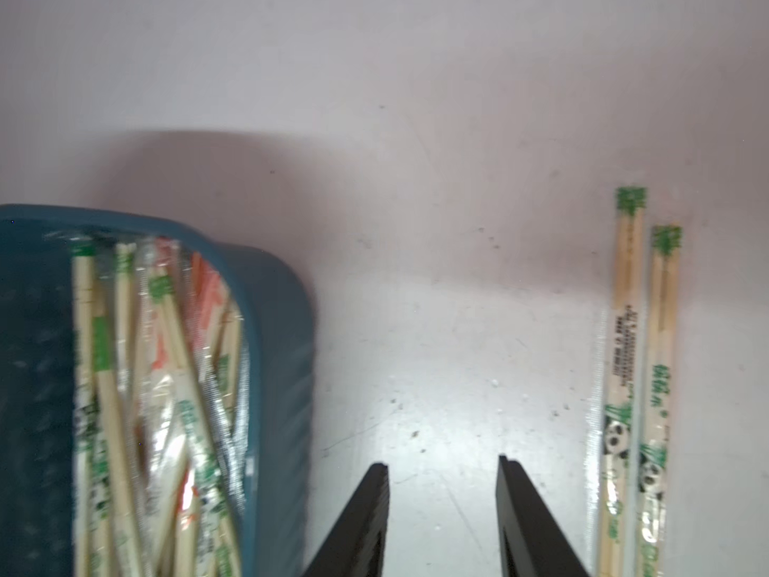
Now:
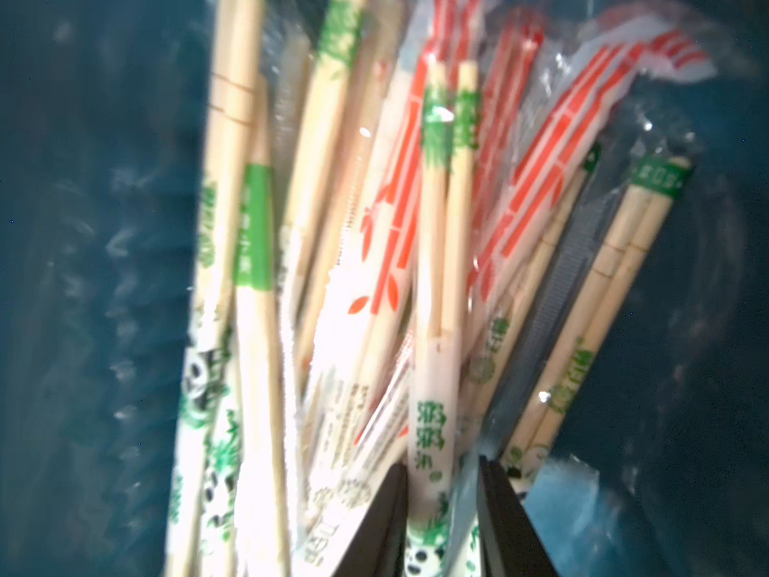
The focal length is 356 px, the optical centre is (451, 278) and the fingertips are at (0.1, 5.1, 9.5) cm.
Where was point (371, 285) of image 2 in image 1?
[156, 356]
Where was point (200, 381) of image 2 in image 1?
[82, 424]
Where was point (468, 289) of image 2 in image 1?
[191, 348]
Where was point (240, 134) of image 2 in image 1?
[88, 306]
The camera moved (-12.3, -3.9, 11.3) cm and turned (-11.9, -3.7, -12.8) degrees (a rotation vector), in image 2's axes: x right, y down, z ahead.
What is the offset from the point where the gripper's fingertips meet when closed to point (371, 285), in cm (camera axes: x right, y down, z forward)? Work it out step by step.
Same point in image 1: (156, 356)
Lens distortion: small
Without the rotation = (156, 356) rotated by (11.9, 3.7, 12.8) degrees = (193, 219)
Shift in x = 193 - 371 = -178 px
Pixels from centre = 193 - 451 = -258 px
Depth = (focal length · move right - pixels from centre · move ahead) / shift = (356 · (-12.3) - (-258) · 11.3) / (-178) = (-4378.8 - (-2915.4)) / (-178) = -1463.4 / (-178) = 8.2 cm
Right of the camera = (x - centre x) · depth / focal length = (371 - 451) · 8.2 / 356 = -1.8 cm
Down from the camera = (y - centre y) · depth / focal length = (285 - 278) · 8.2 / 356 = 0.2 cm
Offset = (right, down, depth) - fingertips = (-1.8, 0.2, 8.2) - (0.1, 5.1, 9.5) = (-1.9, -4.9, -1.3) cm
Would closing now pinch that exact spot? no
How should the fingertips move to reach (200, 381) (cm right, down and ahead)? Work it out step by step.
Same point in image 1: (82, 424)
Lens distortion: small, but non-square pixels can throw off triangulation
Depth by eye ≈ 9.5 cm
Right of the camera = (x - centre x) · depth / focal length = (200 - 451) · 9.5 / 356 = -6.7 cm
Down from the camera = (y - centre y) · depth / focal length = (381 - 278) · 9.5 / 356 = 2.7 cm
Offset = (right, down, depth) - fingertips = (-6.7, 2.7, 9.5) - (0.1, 5.1, 9.5) = (-6.8, -2.4, 0.0) cm
Would closing now pinch that exact spot? no
